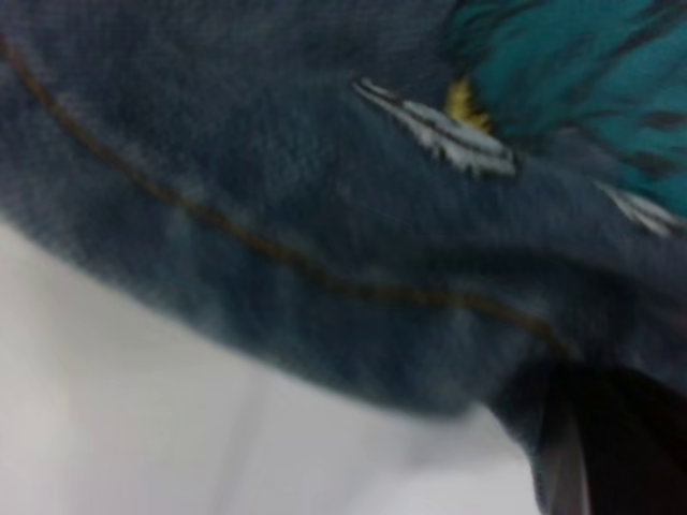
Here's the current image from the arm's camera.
> Ranking the spot at (582, 442) and the spot at (553, 458) by distance from the camera, which comes out farther? Tell me briefly.
My answer is the spot at (553, 458).
> Taking the spot at (641, 396) as the closer one, how much farther is the spot at (89, 486)? Tell me briefly.
Something like 6.2 cm.
> Guess how far the spot at (2, 400) is from the lens. Tell me briefly.
The camera is 15.5 cm from the spot at (2, 400).
> Estimate the true distance between the spot at (2, 400) and the spot at (563, 432). Tell me briefly.
Somewhere around 12.5 cm.
> What distance separates the spot at (586, 430) from the camera? Tell me briefly.
About 9.9 cm from the camera.
> Report the point-to-point distance between the spot at (553, 458) and the spot at (586, 430). Tell me briefly.
My estimate is 2.3 cm.
